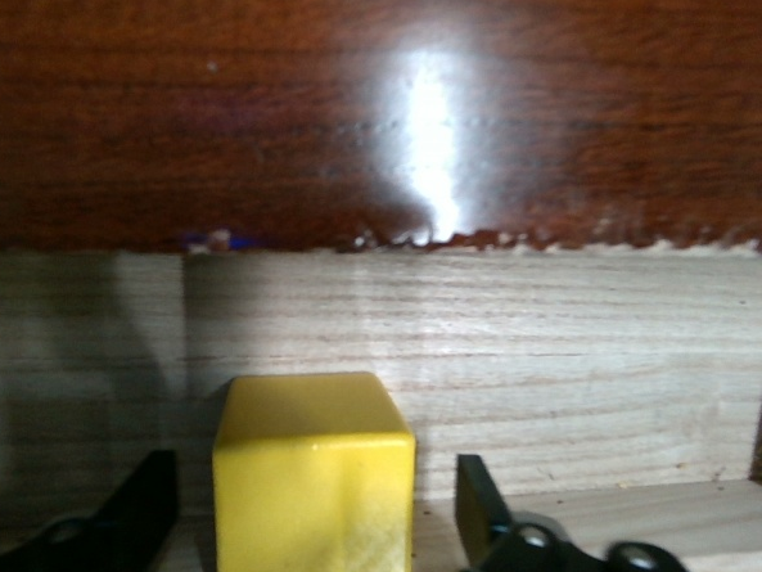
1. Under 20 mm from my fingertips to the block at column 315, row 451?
nope
